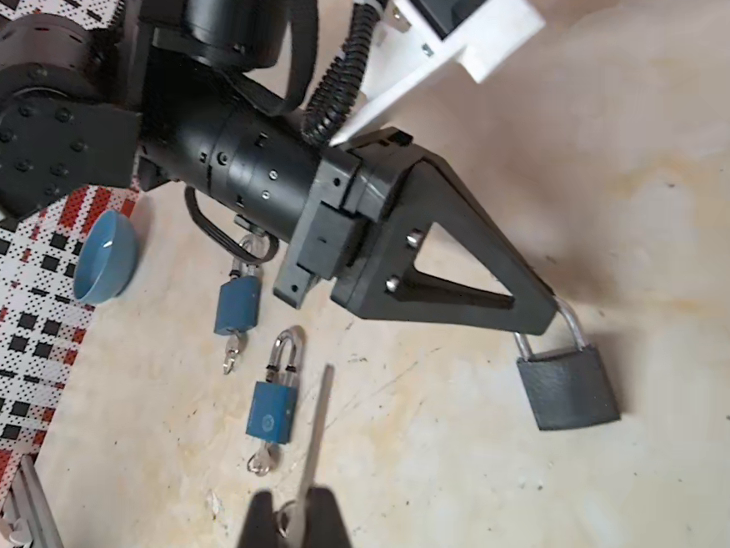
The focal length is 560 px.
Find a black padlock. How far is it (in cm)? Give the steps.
Position in the image: (567, 388)
Opposite edges: (524, 388), (603, 360)
Apparent size = √((603 - 524)² + (388 - 360)²) = 84 px
Actual size ≈ 3.3 cm
Distance from the camera = focal length · actual size / apparent size = 560 · 3.3 / 84 = 22.0 cm
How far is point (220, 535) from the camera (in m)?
0.39
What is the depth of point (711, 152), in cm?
23.1
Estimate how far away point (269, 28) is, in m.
0.24
